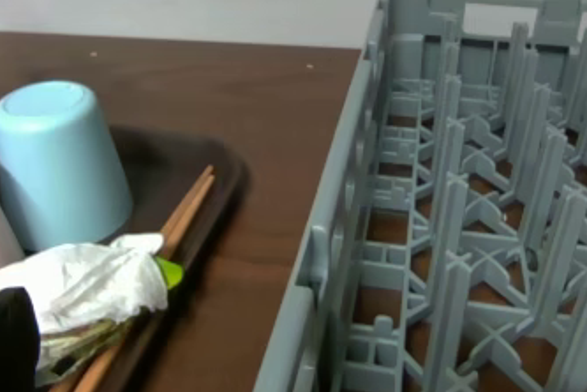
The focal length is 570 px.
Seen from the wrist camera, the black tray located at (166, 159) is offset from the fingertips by 124 millimetres to the left.
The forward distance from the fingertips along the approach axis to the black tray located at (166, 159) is 301 millimetres.
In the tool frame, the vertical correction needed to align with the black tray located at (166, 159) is 128 millimetres down.
